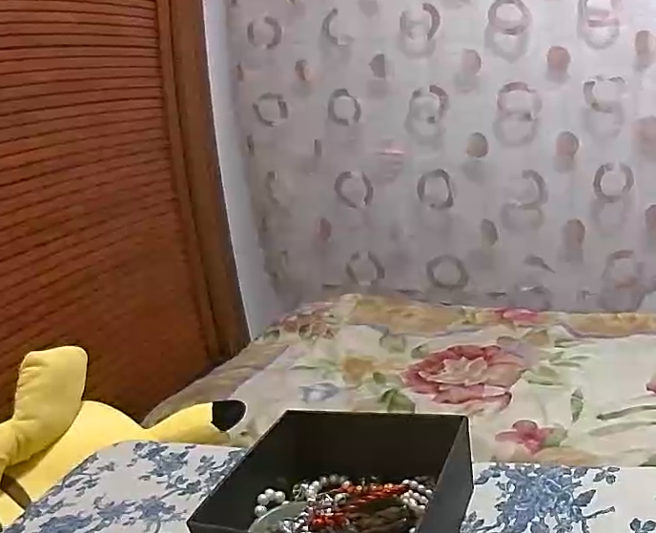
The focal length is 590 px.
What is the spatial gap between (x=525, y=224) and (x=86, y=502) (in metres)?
1.906

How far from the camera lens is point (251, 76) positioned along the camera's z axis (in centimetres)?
236.3

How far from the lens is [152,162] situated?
1342 mm

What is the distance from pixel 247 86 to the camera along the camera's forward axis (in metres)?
2.380

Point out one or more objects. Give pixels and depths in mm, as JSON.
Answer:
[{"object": "flowered bedspread", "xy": [544, 385], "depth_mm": 1069}, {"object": "sheer curtain", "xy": [533, 109], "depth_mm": 1968}]

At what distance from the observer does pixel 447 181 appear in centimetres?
214.7

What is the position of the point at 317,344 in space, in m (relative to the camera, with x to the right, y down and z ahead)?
(-0.024, 0.184, 1.392)

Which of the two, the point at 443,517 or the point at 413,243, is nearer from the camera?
the point at 443,517

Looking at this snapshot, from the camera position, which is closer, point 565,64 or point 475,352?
point 475,352

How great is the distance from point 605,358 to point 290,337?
29.66 inches

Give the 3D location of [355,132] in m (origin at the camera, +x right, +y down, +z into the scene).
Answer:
(0.088, -0.521, 2.246)

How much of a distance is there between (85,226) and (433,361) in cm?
80.6

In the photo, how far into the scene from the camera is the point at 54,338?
104.5 centimetres

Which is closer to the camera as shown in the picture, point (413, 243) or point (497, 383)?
point (497, 383)

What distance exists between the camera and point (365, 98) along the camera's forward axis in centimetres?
219.9

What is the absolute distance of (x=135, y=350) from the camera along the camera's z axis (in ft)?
4.119

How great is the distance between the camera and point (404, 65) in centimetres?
211.4

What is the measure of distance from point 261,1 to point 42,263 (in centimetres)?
166.0
